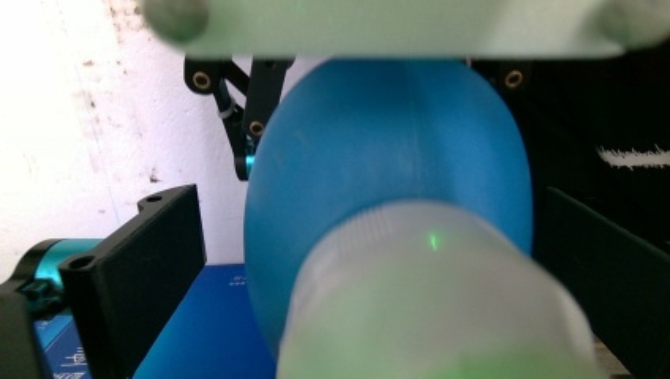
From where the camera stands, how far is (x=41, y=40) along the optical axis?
10.43 inches

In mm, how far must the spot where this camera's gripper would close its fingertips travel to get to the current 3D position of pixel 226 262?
249

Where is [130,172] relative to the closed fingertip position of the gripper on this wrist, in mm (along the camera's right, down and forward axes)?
(-188, -22, 184)

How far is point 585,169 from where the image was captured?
0.36m

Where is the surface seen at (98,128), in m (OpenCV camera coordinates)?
(-0.199, -0.051, 0.286)

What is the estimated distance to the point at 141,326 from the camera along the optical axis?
2.77 inches

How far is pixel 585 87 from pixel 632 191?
11.7 centimetres

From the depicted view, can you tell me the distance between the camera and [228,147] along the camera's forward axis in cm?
29.6

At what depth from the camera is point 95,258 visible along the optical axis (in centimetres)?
6.1

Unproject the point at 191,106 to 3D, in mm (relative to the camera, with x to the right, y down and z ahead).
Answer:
(-119, -69, 285)

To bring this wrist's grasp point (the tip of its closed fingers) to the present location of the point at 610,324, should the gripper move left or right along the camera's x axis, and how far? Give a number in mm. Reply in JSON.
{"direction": "right", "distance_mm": 50}

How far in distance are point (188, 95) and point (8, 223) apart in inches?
8.04

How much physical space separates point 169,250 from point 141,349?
0.86 inches

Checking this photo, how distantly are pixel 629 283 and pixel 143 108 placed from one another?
0.32 m

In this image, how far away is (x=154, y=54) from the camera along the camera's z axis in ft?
0.89

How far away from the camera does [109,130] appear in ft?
0.94

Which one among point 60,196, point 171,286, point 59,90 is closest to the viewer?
point 171,286

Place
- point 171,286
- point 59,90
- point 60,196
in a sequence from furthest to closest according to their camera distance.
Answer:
point 60,196 > point 59,90 > point 171,286

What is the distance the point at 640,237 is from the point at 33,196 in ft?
1.31

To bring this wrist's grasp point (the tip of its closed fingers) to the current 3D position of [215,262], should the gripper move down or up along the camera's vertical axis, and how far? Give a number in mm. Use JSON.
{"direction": "down", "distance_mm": 62}

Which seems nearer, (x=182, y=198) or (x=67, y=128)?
(x=182, y=198)

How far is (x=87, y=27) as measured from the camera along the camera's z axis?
26.4cm

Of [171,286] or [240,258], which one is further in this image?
[240,258]

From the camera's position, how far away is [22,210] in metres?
0.30

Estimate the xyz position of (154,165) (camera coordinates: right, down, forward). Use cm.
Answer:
(-15.7, -2.1, 29.7)

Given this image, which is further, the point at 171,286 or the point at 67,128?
the point at 67,128
